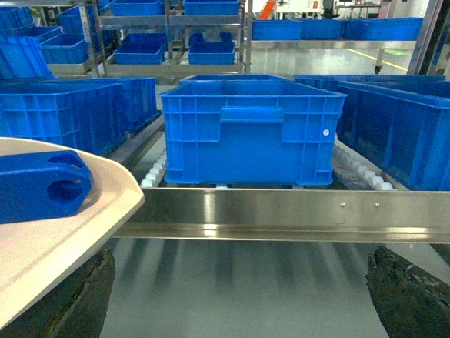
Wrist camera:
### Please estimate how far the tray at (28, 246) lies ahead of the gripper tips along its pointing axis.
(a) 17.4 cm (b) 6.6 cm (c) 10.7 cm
(c) 10.7 cm

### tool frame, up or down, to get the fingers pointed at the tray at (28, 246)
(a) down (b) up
(a) down

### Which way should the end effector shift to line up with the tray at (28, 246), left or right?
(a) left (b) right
(a) left

